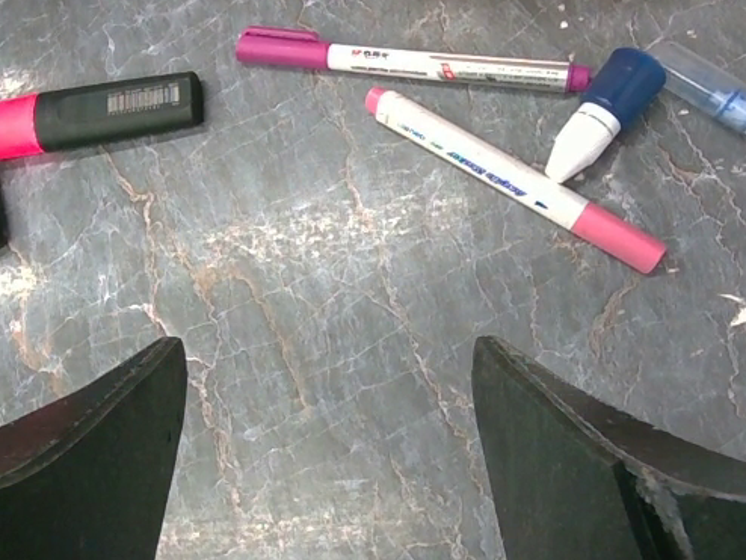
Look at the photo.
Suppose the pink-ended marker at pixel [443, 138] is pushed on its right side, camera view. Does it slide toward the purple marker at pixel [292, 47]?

Yes.

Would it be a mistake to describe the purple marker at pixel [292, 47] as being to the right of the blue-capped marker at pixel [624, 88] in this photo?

Yes.

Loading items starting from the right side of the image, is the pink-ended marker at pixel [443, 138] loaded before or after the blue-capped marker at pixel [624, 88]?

After.

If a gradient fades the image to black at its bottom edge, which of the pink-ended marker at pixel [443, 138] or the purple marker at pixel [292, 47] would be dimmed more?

The pink-ended marker.

